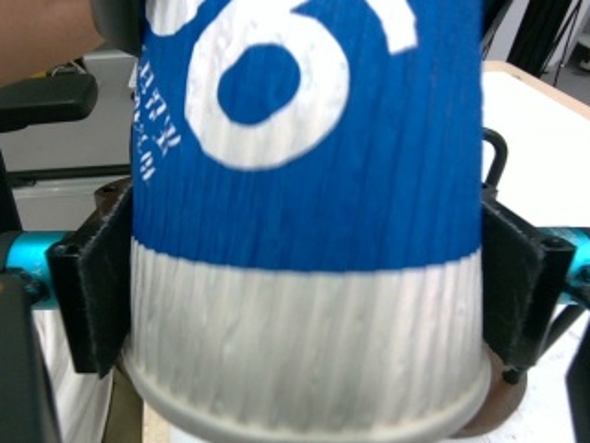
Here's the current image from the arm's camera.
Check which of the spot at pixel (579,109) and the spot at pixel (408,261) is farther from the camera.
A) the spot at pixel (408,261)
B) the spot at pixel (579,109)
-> B
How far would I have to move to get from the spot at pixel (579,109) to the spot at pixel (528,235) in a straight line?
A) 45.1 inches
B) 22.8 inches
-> B
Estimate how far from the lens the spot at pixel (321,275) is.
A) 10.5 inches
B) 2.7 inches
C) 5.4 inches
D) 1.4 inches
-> B
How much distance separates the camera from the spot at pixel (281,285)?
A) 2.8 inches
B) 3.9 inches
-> A
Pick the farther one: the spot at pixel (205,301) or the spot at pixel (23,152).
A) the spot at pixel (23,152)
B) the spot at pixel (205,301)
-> A
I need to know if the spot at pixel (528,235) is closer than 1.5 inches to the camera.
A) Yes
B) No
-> B
